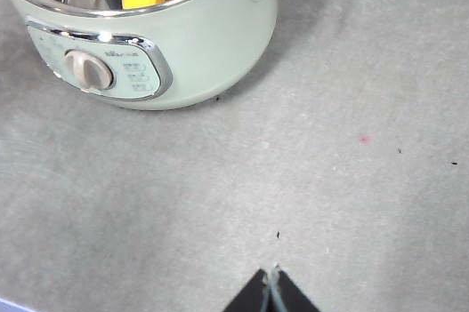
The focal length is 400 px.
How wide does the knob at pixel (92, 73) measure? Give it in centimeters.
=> Roughly 3.9 centimeters.
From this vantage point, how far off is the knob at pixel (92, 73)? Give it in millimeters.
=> Estimated at 337 millimeters.
